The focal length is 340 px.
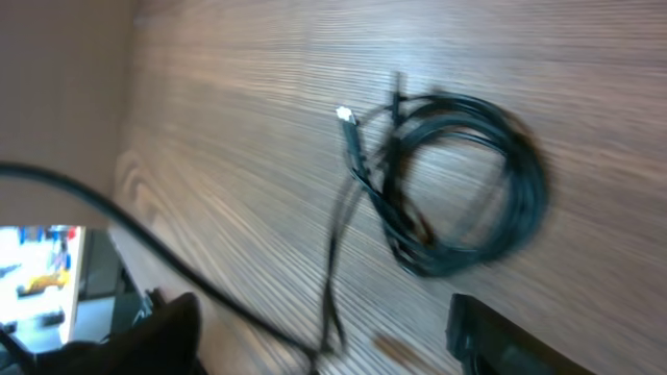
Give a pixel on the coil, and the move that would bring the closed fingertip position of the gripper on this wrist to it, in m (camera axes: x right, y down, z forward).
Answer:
(534, 198), offset (0.105, -0.029, 0.078)

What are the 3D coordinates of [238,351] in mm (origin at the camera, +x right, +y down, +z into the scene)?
(-102, 182, 371)

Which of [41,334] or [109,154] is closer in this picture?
[109,154]

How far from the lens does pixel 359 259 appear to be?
255 mm

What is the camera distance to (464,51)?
20.4 cm

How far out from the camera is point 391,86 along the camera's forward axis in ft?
0.787

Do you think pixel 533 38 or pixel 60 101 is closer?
pixel 533 38

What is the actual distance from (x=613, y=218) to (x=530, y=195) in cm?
3.5

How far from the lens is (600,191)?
15.5 cm

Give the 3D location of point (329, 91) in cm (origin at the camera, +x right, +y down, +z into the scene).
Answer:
(0.0, -8.0, 28.5)

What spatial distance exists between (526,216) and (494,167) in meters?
0.031

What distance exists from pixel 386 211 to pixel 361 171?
39mm

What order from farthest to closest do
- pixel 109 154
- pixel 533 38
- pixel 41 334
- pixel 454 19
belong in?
pixel 41 334 > pixel 109 154 > pixel 454 19 > pixel 533 38

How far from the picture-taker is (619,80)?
152 mm

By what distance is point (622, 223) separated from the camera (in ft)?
0.489

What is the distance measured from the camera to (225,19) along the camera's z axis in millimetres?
427

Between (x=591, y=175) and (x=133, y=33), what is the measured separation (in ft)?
2.813

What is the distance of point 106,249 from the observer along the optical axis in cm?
166.0
